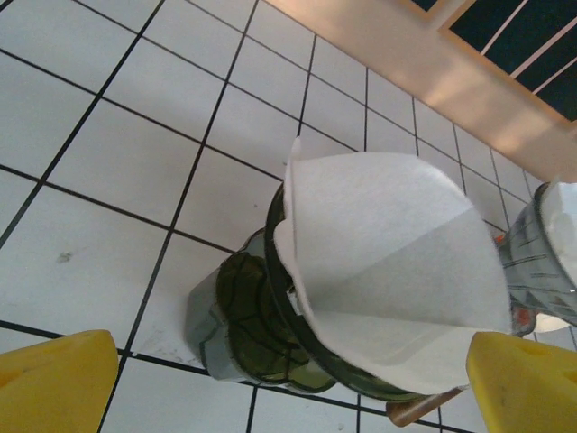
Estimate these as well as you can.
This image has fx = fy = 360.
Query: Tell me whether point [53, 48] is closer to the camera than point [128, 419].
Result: No.
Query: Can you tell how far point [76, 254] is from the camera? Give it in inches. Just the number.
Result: 10.0
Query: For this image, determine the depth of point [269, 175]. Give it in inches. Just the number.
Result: 14.8
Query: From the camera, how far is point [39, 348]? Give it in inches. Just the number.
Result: 3.1
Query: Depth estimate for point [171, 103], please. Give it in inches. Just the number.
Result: 13.9
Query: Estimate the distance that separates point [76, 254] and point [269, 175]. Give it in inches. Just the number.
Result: 7.6
